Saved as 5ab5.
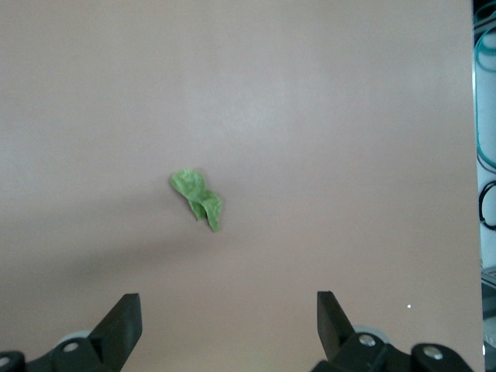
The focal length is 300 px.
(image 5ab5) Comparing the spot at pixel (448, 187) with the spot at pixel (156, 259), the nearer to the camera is the spot at pixel (156, 259).
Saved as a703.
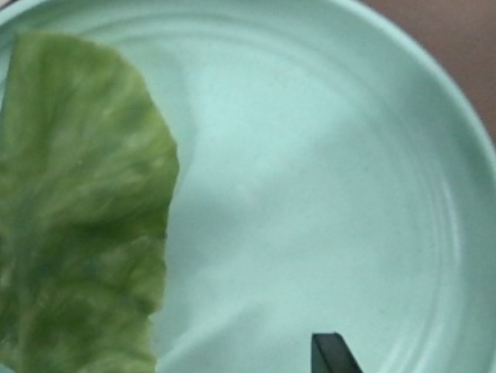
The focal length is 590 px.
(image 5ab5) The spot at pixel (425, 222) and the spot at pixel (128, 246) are 62.7 centimetres apart.
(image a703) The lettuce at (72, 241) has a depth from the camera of 17.1 centimetres.
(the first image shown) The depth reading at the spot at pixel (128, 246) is 55.8 centimetres.
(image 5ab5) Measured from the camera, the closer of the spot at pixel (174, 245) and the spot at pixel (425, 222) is the spot at pixel (174, 245).
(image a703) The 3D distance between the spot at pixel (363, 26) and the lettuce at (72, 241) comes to 10.6 centimetres.
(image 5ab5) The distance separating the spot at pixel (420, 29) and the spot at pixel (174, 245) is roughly 66.4 centimetres.
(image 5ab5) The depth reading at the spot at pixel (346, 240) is 62.4 centimetres.
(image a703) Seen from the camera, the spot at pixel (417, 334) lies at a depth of 21.3 centimetres.
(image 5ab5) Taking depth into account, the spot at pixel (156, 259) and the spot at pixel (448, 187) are 64.1 centimetres apart.
